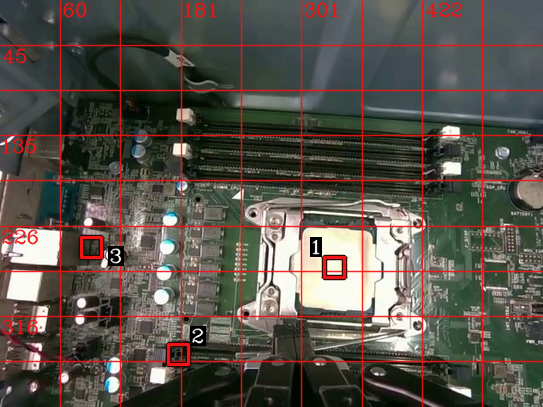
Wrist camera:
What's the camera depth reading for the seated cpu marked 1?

~18.0 centimetres

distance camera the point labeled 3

~18.7 centimetres

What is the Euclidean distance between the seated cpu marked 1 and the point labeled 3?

~13.5 centimetres

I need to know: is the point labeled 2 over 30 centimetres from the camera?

No

